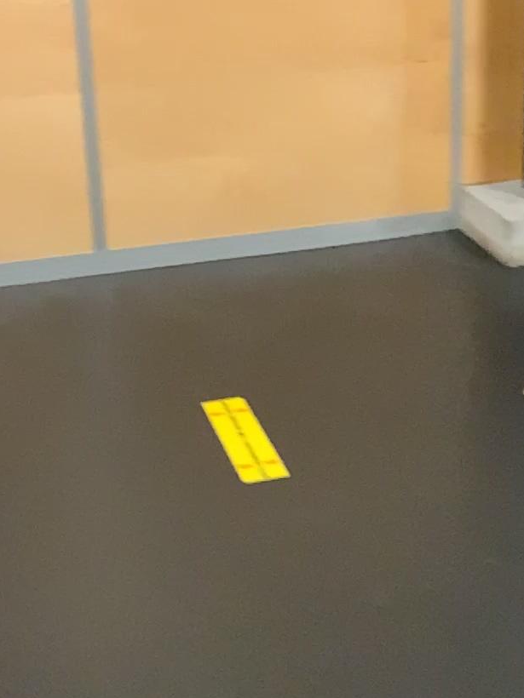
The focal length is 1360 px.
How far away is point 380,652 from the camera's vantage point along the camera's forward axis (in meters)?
2.40

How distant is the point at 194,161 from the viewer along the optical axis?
13.3 ft

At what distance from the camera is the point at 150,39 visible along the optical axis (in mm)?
3872

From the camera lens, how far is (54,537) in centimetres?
277

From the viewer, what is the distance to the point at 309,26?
3974 mm

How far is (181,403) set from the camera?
10.8 ft

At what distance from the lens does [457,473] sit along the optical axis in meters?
2.96

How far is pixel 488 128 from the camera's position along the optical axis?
4253 mm

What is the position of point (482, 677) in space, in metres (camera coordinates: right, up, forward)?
(0.37, -0.55, 2.33)

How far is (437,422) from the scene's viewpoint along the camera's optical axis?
3.18 m

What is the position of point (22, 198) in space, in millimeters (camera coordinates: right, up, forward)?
(-704, 440, 3963)

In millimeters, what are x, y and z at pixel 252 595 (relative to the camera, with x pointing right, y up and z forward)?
(-18, -453, 2570)
